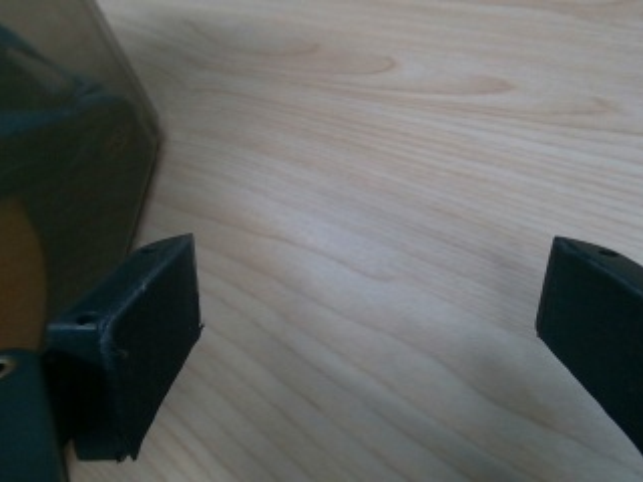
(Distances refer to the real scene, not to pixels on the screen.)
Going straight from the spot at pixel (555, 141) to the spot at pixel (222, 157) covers 5 in.
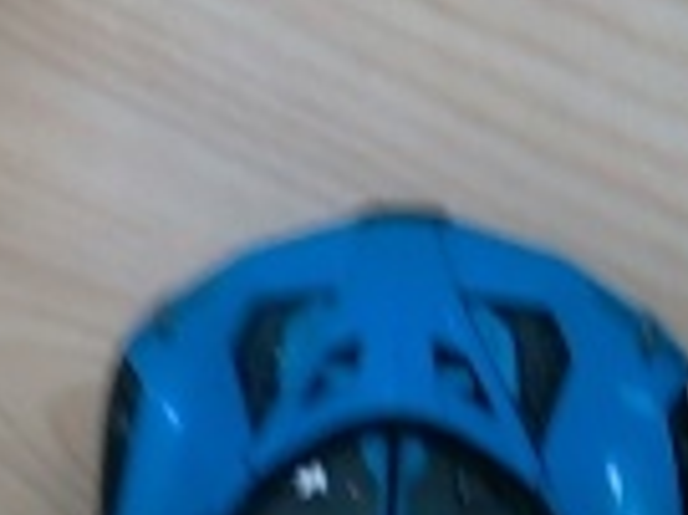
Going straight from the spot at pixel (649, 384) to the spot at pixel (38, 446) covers 3 in.
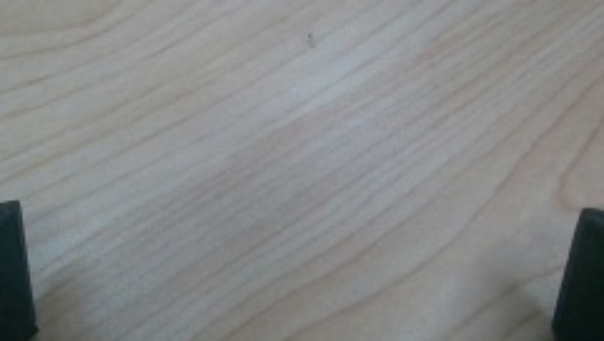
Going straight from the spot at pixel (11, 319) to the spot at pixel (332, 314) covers 2 in.
